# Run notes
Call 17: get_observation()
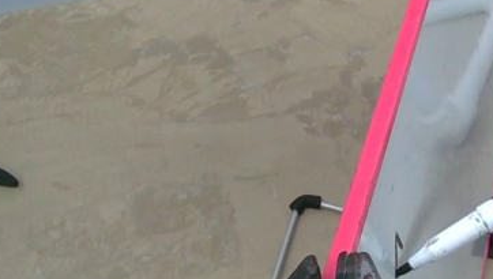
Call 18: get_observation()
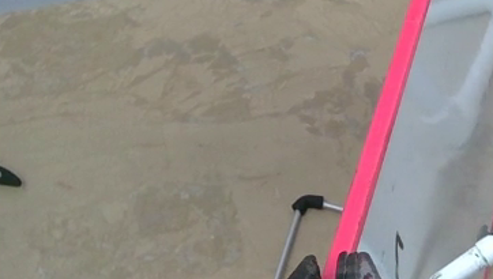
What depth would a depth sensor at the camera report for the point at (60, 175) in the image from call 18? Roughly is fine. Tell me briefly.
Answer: I'd say 48 cm.
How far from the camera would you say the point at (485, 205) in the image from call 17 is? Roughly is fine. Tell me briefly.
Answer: Maybe 18 cm.
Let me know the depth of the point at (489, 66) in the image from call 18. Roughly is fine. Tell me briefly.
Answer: 27 cm.
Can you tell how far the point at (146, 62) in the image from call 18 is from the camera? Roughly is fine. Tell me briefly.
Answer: 54 cm from the camera.
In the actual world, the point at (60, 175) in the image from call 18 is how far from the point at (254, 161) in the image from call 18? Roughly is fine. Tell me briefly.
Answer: That's roughly 14 cm.
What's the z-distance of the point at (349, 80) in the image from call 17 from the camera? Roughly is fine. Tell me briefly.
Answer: I'd say 53 cm.
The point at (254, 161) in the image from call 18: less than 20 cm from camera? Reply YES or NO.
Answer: NO.
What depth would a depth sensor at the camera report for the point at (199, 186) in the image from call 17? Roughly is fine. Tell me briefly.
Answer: 47 cm from the camera.
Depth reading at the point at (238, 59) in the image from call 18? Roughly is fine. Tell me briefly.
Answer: 54 cm.
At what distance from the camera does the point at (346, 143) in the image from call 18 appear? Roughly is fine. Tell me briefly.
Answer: I'd say 49 cm.
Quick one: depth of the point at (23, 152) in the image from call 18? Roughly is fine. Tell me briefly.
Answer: Roughly 49 cm.
